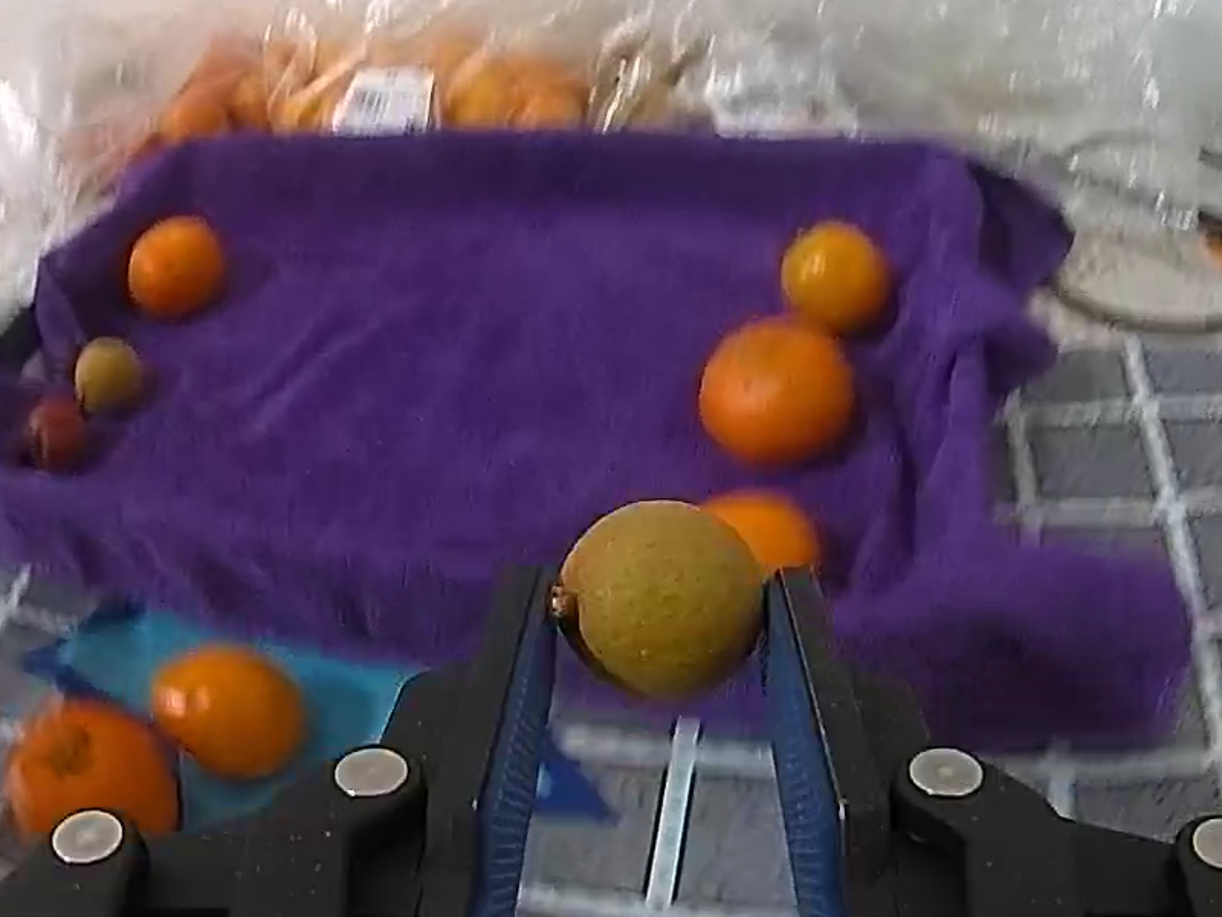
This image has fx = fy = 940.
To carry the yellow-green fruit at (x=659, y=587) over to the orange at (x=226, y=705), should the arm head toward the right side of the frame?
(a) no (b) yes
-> (a) no
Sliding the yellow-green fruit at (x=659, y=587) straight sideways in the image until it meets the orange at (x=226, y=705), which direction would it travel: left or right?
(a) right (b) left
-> (b) left
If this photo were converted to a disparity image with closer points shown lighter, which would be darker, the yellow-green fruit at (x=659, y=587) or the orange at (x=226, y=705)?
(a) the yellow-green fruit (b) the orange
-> (b) the orange
